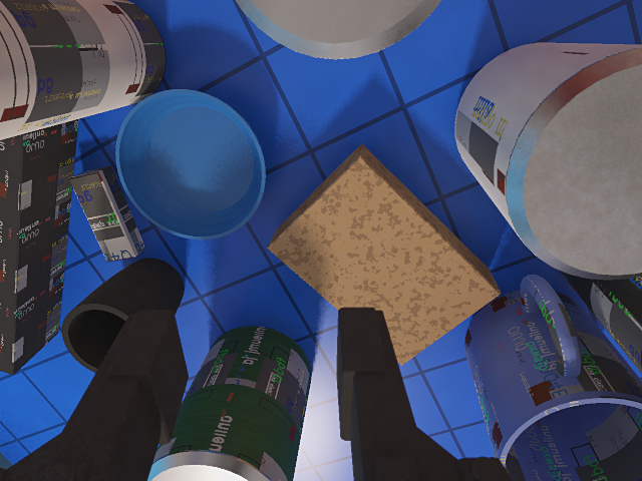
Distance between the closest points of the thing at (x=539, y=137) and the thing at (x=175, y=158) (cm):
9.9
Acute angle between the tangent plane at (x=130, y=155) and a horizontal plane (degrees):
66
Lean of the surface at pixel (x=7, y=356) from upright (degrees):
88
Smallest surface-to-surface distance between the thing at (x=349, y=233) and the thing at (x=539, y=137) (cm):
3.1
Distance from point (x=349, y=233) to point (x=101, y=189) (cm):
14.5
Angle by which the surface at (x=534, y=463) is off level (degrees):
90
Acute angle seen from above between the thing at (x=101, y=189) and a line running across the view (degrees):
76
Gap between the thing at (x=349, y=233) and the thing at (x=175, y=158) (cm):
1.7
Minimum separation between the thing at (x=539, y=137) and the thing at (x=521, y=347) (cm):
3.3
